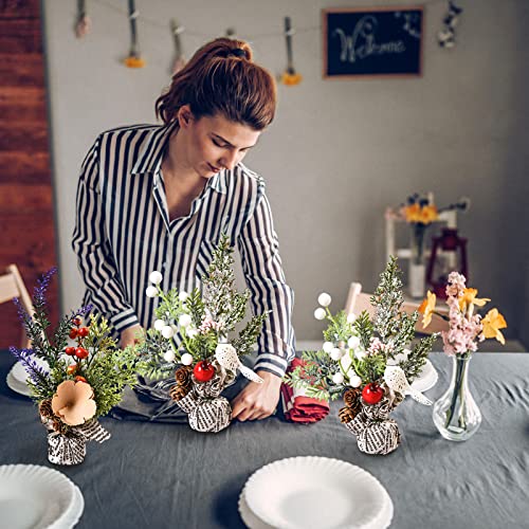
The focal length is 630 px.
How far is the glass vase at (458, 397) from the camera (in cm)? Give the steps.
Edges: (453, 356), (468, 439)
Physical span ≈ 16.4 cm
Span in the image = √((468 - 453)² + (439 - 356)²) = 84 px
Distance = focal length × physical span / span in the image = 630 × 16.4 / 84 = 123.0 cm
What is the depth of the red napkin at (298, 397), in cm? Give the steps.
Edges: (300, 357), (300, 424)
Physical span ≈ 13.6 cm
Span in the image = 424 - 357 = 67 px
Distance = focal length × physical span / span in the image = 630 × 13.6 / 67 = 127.9 cm
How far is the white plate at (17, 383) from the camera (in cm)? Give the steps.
Edges: (9, 372), (30, 396)
Physical span ≈ 7.3 cm
Span in the image = √((30 - 9)² + (396 - 372)²) = 32 px
Distance = focal length × physical span / span in the image = 630 × 7.3 / 32 = 143.7 cm
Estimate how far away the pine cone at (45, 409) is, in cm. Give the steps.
Edges: (47, 399), (47, 418)
Physical span ≈ 3.5 cm
Span in the image = 418 - 399 = 19 px
Distance = focal length × physical span / span in the image = 630 × 3.5 / 19 = 116.1 cm
